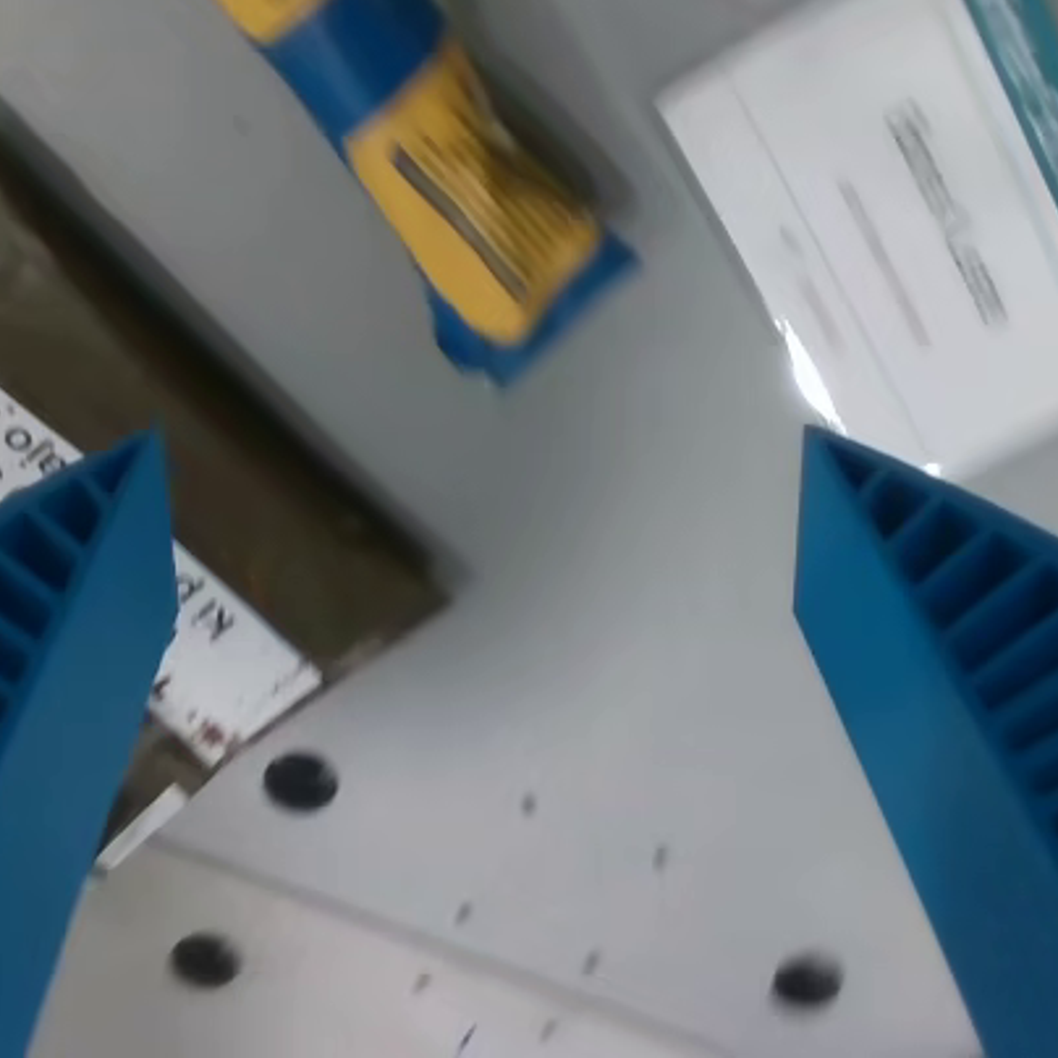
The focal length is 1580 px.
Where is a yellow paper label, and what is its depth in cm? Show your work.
Pixel: (498, 234)
Edge pixels: (392, 98), (552, 300)
Apparent span = √((552 − 392)² + (300 − 98)²) = 258 px
Actual span ≈ 4.9 cm
Depth = focal length × actual span / apparent span = 1580 × 4.9 / 258 = 30.0 cm
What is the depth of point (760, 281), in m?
0.33
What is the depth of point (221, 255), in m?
0.33
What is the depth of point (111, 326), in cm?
32.4
